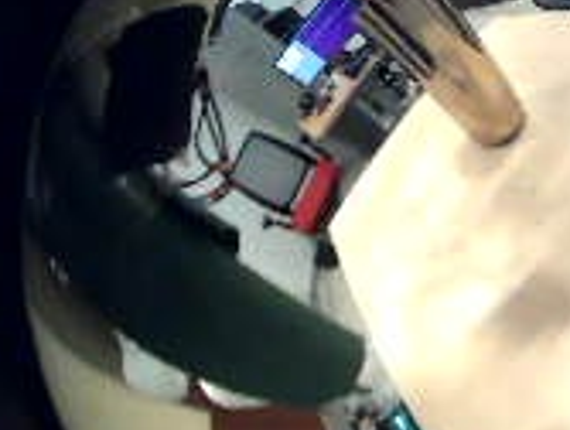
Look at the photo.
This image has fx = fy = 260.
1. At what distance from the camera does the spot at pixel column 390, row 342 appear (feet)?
1.1 feet
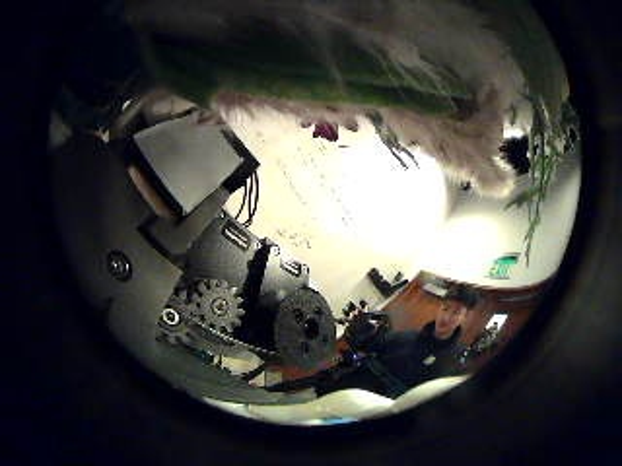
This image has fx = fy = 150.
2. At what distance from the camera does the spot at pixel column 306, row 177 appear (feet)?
4.0 feet
